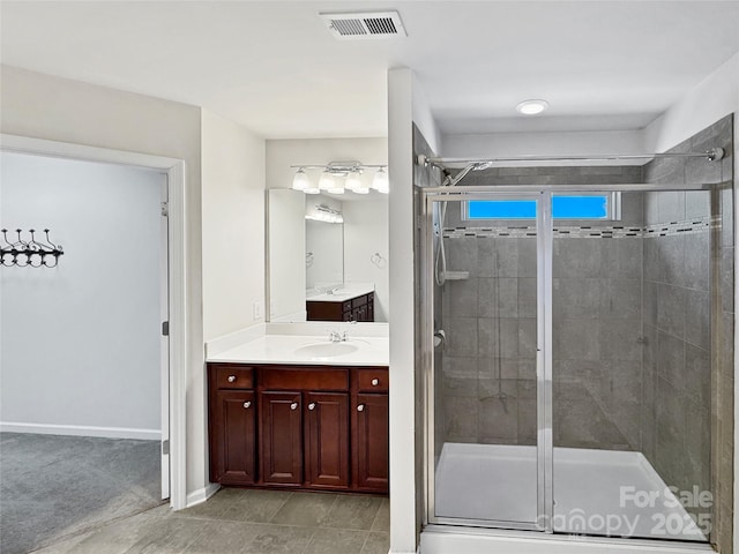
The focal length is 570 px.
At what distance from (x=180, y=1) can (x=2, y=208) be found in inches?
139

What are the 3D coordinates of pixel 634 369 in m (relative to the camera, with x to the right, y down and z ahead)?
(1.33, 0.46, 2.84)

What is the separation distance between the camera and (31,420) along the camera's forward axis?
4.70 m

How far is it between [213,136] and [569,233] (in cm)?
219

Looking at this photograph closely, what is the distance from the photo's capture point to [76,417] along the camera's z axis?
15.2 ft

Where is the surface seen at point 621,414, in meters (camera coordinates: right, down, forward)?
(1.27, 0.70, 2.86)

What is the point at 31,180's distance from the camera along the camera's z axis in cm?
461

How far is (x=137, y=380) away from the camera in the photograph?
455 centimetres

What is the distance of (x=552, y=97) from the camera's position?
317 centimetres

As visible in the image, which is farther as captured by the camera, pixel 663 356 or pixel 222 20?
pixel 663 356

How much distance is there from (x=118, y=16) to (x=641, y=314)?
8.73 ft

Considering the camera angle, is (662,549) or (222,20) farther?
(662,549)

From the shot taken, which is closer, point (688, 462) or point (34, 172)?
point (688, 462)

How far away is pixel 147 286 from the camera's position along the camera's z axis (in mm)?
4500

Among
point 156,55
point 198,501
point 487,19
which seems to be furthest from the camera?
point 198,501

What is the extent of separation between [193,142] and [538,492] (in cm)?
273

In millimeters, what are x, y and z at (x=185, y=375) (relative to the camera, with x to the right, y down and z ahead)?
(-1092, 585, 3365)

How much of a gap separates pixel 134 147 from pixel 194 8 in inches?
50.8

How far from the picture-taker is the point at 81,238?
15.1 feet

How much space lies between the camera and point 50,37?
233 centimetres

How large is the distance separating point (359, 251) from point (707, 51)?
95.5 inches

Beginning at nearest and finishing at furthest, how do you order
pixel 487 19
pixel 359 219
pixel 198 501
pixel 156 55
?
1. pixel 487 19
2. pixel 156 55
3. pixel 198 501
4. pixel 359 219

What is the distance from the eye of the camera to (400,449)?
9.14ft
